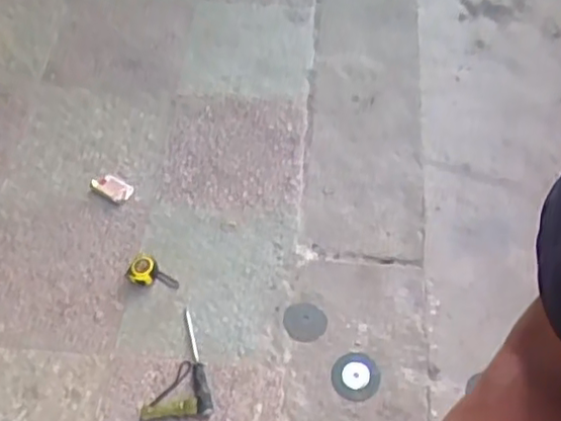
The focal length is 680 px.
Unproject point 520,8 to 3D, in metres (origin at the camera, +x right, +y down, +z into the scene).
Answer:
(0.790, -0.665, 2.242)

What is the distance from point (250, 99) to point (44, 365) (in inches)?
34.85

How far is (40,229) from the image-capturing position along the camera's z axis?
5.626 feet

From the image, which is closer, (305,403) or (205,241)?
(305,403)

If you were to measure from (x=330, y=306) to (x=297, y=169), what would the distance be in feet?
1.29

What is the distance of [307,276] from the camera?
159.8 cm

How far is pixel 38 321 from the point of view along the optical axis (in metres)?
1.56

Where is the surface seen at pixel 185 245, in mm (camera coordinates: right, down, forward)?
(-229, 84, 1651)

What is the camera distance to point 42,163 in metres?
1.84

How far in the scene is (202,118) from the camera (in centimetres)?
187.6

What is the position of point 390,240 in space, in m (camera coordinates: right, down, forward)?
(0.271, 0.073, 1.675)

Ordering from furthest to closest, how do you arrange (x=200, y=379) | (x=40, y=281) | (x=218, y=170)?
(x=218, y=170), (x=40, y=281), (x=200, y=379)

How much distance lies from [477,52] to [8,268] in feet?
4.68

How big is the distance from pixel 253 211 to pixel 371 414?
1.862 ft

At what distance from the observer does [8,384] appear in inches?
58.15

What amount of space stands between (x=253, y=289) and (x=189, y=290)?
5.80 inches

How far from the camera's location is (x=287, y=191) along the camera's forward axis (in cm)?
173.1

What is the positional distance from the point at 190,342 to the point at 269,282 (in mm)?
229

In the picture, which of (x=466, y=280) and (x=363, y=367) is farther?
(x=466, y=280)

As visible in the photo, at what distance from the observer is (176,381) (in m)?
1.43

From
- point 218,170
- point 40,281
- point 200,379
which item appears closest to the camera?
point 200,379

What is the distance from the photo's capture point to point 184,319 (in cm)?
154.0

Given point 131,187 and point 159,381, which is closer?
point 159,381
